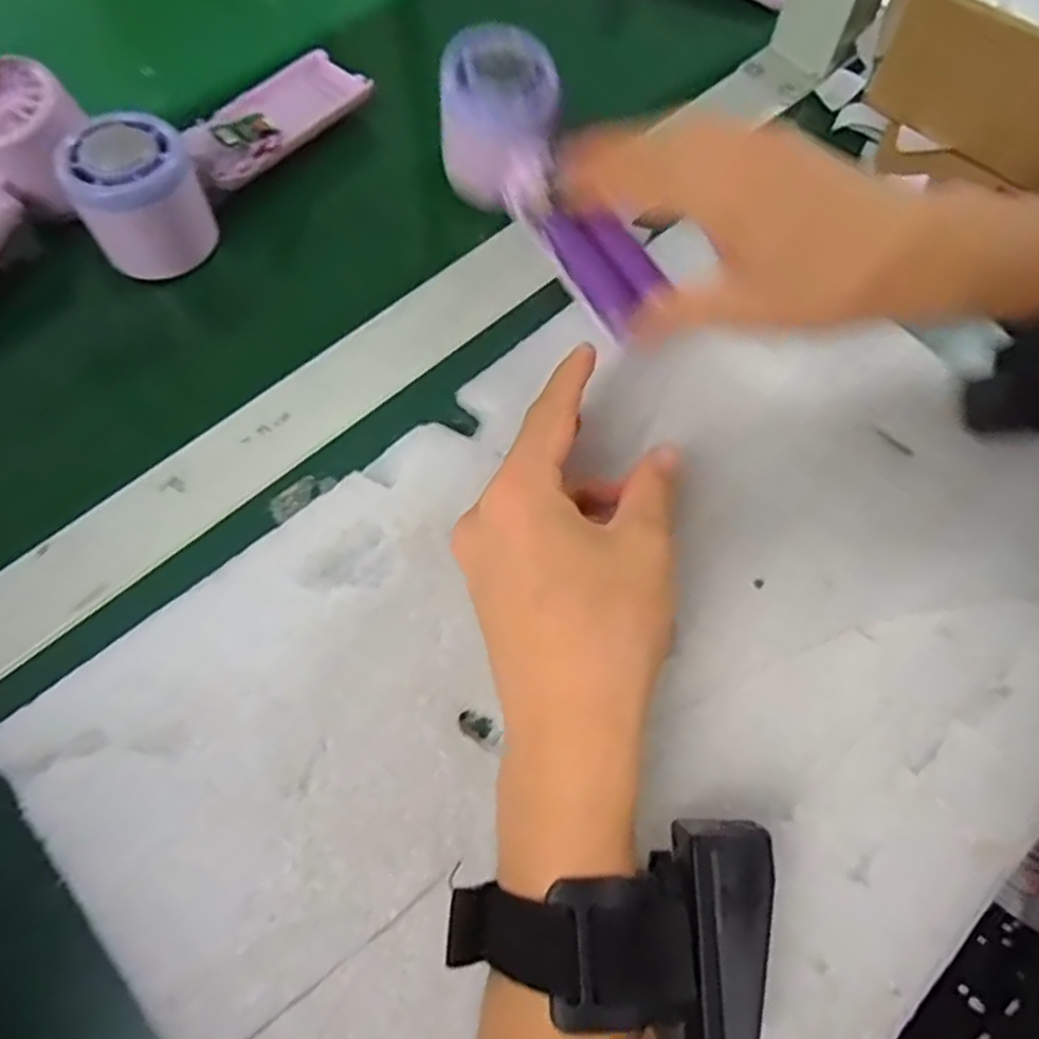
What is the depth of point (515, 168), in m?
0.339
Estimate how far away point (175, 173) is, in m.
0.349
